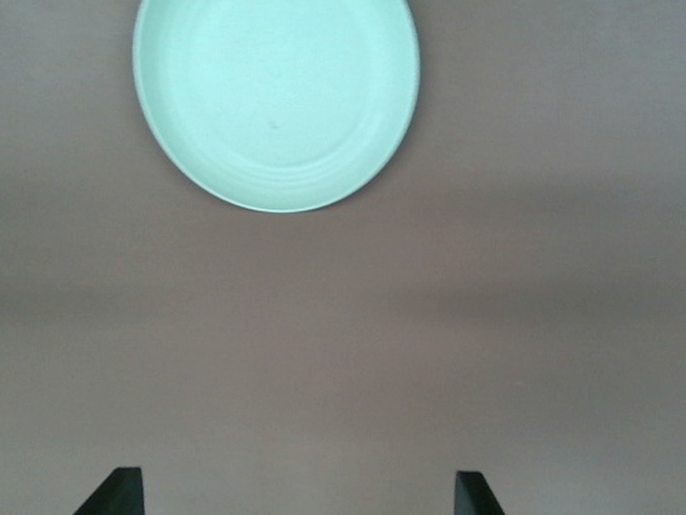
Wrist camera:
Input: Say how far the tool tip is from the green plate near (277,82).
A: 36.9 centimeters
B: 80.6 centimeters
C: 16.8 centimeters
Output: A
